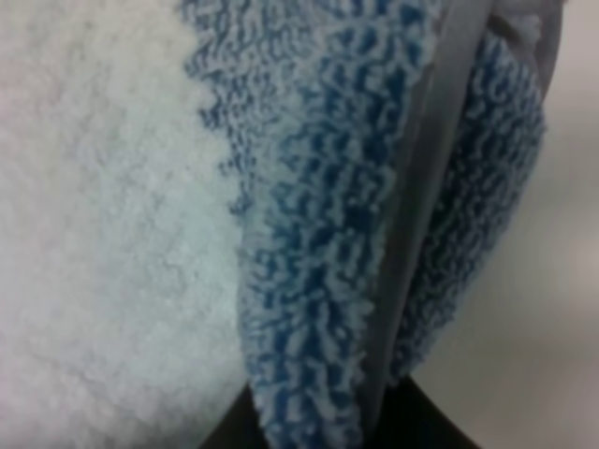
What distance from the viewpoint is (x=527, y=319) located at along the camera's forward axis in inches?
8.85

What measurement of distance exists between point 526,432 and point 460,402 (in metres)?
0.041

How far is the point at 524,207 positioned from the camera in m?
0.208

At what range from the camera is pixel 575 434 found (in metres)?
0.252

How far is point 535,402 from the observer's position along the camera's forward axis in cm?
23.9

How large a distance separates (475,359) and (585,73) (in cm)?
11.2

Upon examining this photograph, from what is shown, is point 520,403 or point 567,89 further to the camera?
point 520,403

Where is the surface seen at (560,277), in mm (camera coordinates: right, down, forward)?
(101, 20, 224)

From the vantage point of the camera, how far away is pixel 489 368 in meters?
0.225

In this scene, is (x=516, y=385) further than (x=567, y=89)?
Yes

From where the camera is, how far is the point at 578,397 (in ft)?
0.810

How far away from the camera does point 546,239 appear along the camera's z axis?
21.7 cm

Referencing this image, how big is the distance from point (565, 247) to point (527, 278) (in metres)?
0.020

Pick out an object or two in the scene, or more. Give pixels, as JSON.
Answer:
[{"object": "grey hem", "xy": [422, 187]}]

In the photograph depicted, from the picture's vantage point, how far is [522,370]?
231 mm

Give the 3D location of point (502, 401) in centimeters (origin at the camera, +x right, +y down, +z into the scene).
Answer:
(8.1, 7.1, 23.2)

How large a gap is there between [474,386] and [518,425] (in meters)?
0.033
